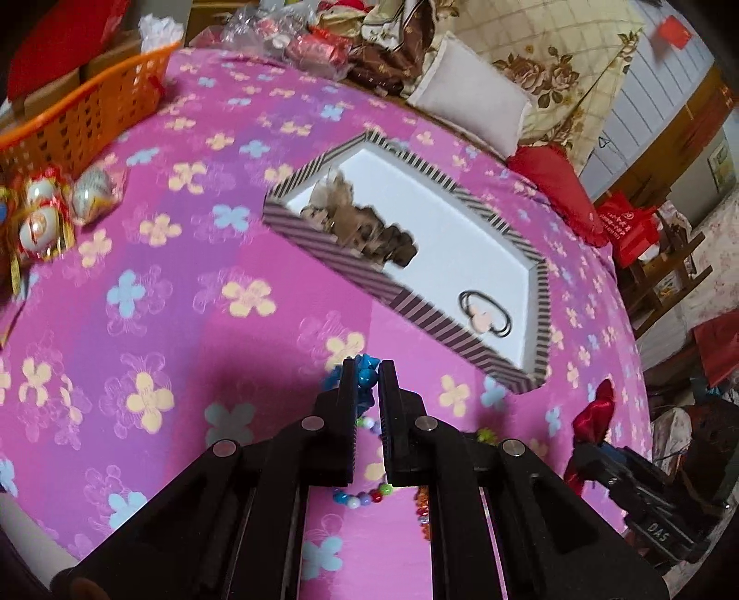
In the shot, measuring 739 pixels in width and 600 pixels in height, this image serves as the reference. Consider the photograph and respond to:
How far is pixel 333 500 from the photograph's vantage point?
0.540 feet

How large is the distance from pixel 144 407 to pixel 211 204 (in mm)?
199

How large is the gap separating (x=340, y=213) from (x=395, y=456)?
21.0 cm

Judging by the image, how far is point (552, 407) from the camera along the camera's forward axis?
28.7 centimetres

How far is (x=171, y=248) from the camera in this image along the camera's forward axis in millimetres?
206

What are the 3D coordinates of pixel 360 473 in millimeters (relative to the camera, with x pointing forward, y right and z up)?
(182, -3, -126)

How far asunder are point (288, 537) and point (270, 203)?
9.51 inches

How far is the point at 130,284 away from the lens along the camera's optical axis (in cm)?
17.6

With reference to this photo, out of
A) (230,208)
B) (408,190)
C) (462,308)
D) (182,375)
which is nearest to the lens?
(182,375)

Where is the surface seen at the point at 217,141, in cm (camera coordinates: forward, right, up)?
(29.2, -19.3, 21.0)

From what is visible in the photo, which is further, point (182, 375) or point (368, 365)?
point (182, 375)

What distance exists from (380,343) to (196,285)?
164 millimetres

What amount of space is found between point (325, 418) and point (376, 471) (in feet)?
0.456

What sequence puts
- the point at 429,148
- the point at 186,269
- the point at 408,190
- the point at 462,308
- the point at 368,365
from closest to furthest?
the point at 368,365 → the point at 186,269 → the point at 462,308 → the point at 408,190 → the point at 429,148

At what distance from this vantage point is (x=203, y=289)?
203 mm

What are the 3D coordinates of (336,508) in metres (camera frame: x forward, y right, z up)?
(0.162, -0.020, -0.146)

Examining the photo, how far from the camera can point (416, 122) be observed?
548 millimetres

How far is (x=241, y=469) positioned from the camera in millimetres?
61

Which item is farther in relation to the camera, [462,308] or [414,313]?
[462,308]

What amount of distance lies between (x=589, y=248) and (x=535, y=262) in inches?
20.32

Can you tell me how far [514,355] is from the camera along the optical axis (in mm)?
298

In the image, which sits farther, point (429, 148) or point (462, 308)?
point (429, 148)

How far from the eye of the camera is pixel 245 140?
1.018 feet
